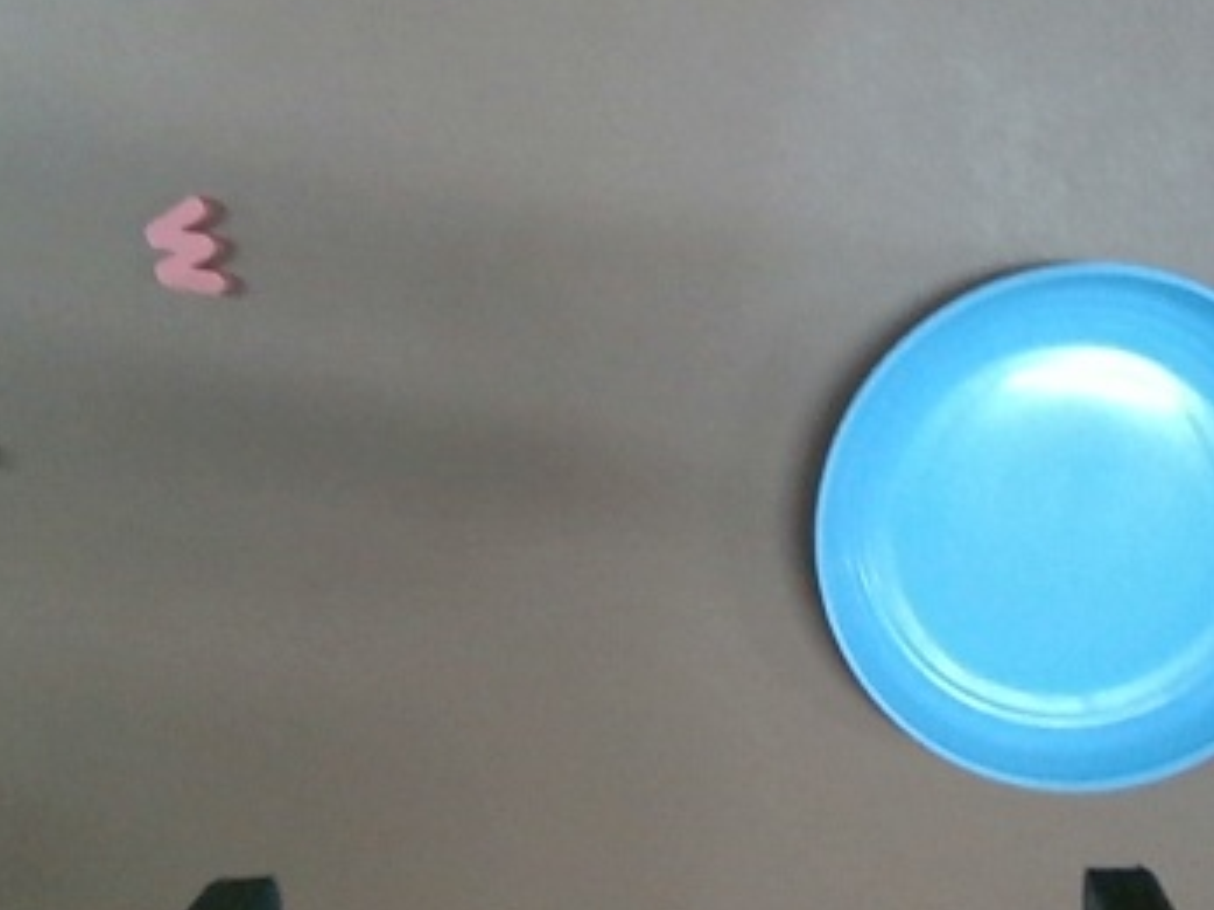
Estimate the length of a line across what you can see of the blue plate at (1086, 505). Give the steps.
Real size ≈ 19.7 cm
Edge pixels: (1084, 264), (1084, 789)
Apparent size = 789 - 264 = 525 px
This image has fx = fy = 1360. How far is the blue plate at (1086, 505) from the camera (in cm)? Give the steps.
Distance = focal length · real size / apparent size = 1360 · 19.7 / 525 = 51.0 cm
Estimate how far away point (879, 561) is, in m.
0.508
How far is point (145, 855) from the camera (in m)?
0.533
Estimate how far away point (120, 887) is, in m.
0.535
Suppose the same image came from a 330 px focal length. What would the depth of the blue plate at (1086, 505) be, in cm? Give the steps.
Distance = focal length · real size / apparent size = 330 · 19.7 / 525 = 12.4 cm
